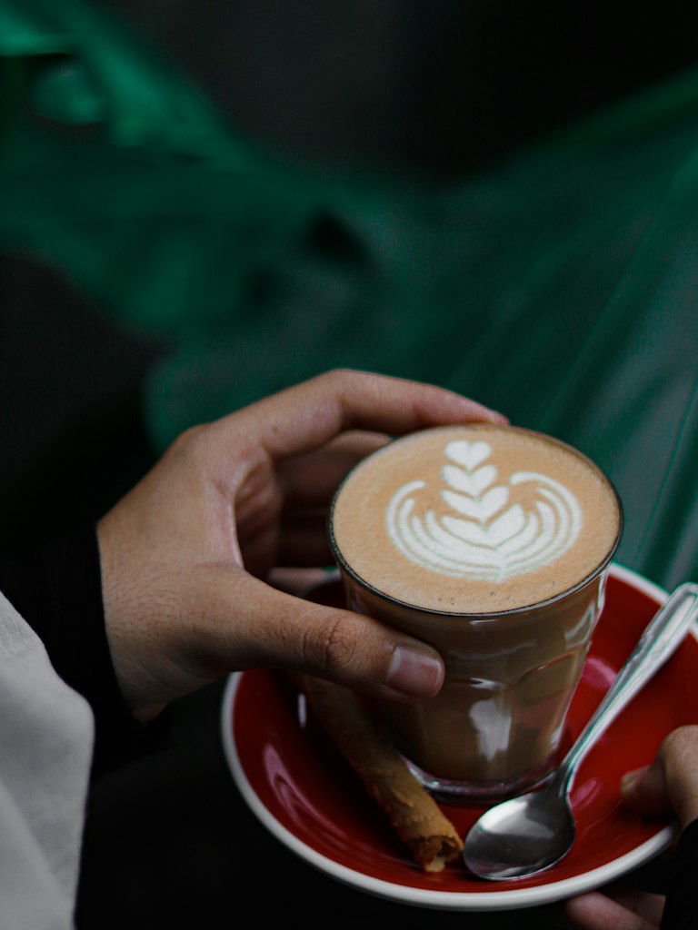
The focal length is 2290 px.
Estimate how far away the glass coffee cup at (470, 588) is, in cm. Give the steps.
Edge pixels: (474, 424), (474, 800)
Actual size ≈ 11.4 cm
Size in the image = 800 - 424 = 376 px
Depth = focal length × actual size / size in the image = 2290 × 11.4 / 376 = 69.4 cm
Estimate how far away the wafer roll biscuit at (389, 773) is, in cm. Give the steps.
Edge pixels: (308, 675), (445, 869)
Actual size ≈ 7.4 cm
Size in the image = √((445 - 308)² + (869 - 675)²) = 237 px
Depth = focal length × actual size / size in the image = 2290 × 7.4 / 237 = 71.5 cm
